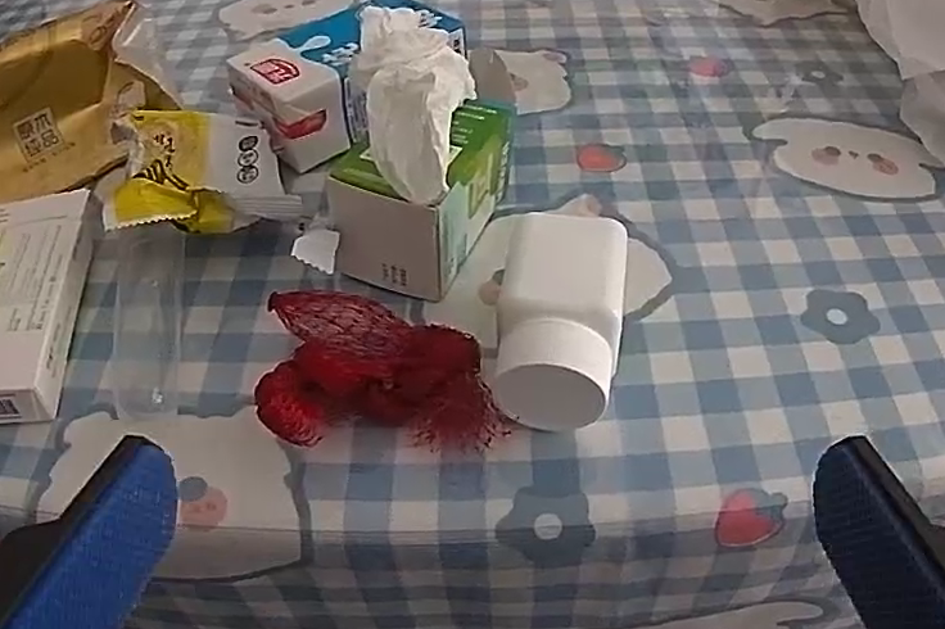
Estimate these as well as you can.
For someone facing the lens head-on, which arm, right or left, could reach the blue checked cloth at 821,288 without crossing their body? Left
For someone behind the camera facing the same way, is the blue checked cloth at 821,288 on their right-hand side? Yes
